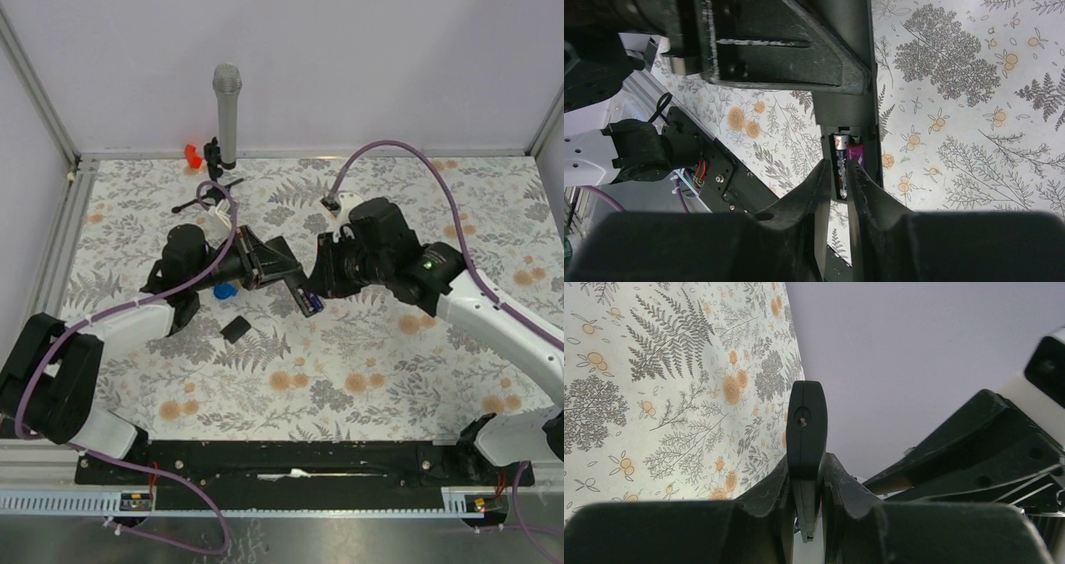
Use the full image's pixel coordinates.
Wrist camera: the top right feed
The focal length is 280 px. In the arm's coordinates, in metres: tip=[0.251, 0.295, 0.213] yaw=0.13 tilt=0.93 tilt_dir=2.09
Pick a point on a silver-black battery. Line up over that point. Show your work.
Silver-black battery: at (840, 163)
Where the gripper would land: (919, 139)
Offset right in the image: about -0.008 m
Offset up in the image: about -0.003 m
Image right, in the arm's axes = (cos(yaw), sin(yaw)) = (cos(0.13), sin(0.13)) = (0.992, 0.130)
Image up, in the arm's axes = (-sin(yaw), cos(yaw)) = (-0.130, 0.992)
Move = offset right * image right + offset up * image up = -0.008 * (0.992, 0.130) + (-0.003) * (-0.130, 0.992) = (-0.008, -0.004) m
New position = tip + move = (0.251, 0.295) + (-0.008, -0.004) = (0.243, 0.291) m
Distance to move = sqrt((-0.008)^2 + (-0.004)^2) = 0.009 m
Lined up before the move (within 0.02 m)? 0.009 < 0.02, so yes
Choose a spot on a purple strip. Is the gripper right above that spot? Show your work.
Purple strip: at (857, 151)
Where the gripper would land: (919, 139)
Offset right in the image: about 0.003 m
Offset up in the image: about 0.005 m, ignoring height (the point only appears below the landing spot because of the viewpoint)
Image right, in the arm's axes = (cos(yaw), sin(yaw)) = (cos(0.13), sin(0.13)) = (0.992, 0.130)
Image up, in the arm's axes = (-sin(yaw), cos(yaw)) = (-0.130, 0.992)
Move = offset right * image right + offset up * image up = 0.003 * (0.992, 0.130) + 0.005 * (-0.130, 0.992) = (0.002, 0.005) m
New position = tip + move = (0.251, 0.295) + (0.002, 0.005) = (0.253, 0.300) m
Distance to move = sqrt(0.002^2 + 0.005^2) = 0.005 m
Lined up (within 0.02 m)? 0.005 < 0.02, so yes
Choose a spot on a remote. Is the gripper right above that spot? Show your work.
Remote: at (840, 110)
Where the gripper would land: (919, 139)
Offset right in the image: about -0.003 m
Offset up in the image: about 0.029 m
Image right, in the arm's axes = (cos(yaw), sin(yaw)) = (cos(0.13), sin(0.13)) = (0.992, 0.130)
Image up, in the arm's axes = (-sin(yaw), cos(yaw)) = (-0.130, 0.992)
Move = offset right * image right + offset up * image up = -0.003 * (0.992, 0.130) + 0.029 * (-0.130, 0.992) = (-0.007, 0.028) m
New position = tip + move = (0.251, 0.295) + (-0.007, 0.028) = (0.244, 0.323) m
Distance to move = sqrt((-0.007)^2 + 0.028^2) = 0.029 m
Lined up (within 0.02 m)? 0.029 >= 0.02, so no
